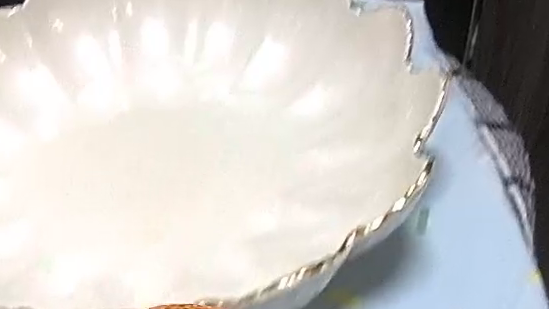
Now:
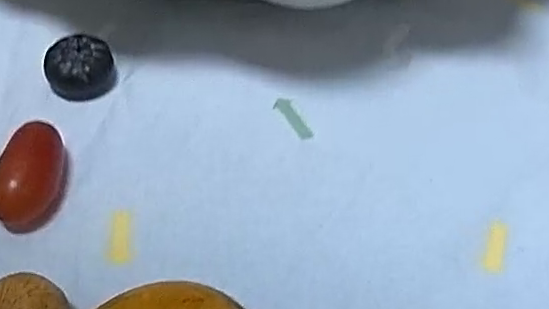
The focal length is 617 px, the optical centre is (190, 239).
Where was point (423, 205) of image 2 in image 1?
out of view
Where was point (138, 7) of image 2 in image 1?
out of view
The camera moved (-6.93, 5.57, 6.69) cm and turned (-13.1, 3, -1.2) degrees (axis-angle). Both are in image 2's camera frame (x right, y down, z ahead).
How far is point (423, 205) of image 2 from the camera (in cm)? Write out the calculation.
Match in image 1: out of view, so can't triangulate
Depth ~ 15.4 cm
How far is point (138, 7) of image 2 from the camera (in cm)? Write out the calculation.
Match in image 1: out of view, so can't triangulate
Depth ~ 19.9 cm
